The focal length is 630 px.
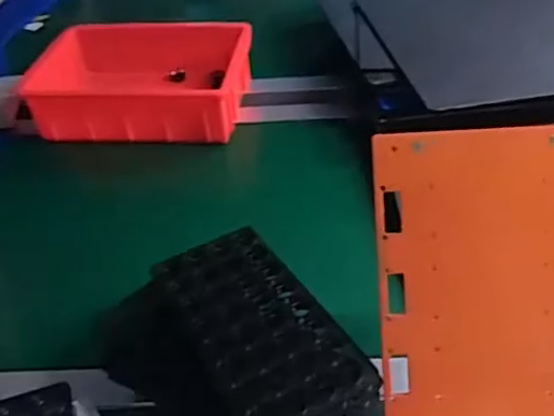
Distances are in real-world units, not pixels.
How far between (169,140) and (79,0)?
21.43 inches

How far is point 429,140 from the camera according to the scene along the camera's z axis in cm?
44.0

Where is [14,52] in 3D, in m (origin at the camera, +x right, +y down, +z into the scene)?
(-0.443, -0.264, 1.061)

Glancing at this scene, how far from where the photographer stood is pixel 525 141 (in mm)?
439

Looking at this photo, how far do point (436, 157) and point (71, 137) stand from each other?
0.555 meters

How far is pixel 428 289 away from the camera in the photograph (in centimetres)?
45.3

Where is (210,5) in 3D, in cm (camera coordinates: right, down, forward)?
(-13.6, -41.5, 127.4)

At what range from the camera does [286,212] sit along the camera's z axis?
88.9 centimetres

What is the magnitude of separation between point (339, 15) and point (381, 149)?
521mm

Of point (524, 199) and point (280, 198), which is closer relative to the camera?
point (524, 199)

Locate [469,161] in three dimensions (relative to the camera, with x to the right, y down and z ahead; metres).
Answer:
(0.137, -0.033, 0.442)

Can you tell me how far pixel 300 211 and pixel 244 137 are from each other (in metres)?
0.131

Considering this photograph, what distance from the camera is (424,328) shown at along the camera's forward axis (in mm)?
457

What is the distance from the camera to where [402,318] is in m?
0.458

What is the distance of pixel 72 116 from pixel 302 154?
310mm

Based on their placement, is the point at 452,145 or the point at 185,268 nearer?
the point at 452,145

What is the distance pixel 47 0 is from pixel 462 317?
1.049m

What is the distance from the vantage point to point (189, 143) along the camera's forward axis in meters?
0.862

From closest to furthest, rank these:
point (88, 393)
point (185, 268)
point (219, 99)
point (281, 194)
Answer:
point (185, 268), point (88, 393), point (219, 99), point (281, 194)

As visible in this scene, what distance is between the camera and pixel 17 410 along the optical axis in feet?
1.499

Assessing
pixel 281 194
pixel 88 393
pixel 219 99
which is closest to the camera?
pixel 88 393

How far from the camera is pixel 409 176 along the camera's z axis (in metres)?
0.446

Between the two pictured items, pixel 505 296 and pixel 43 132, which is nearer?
pixel 505 296
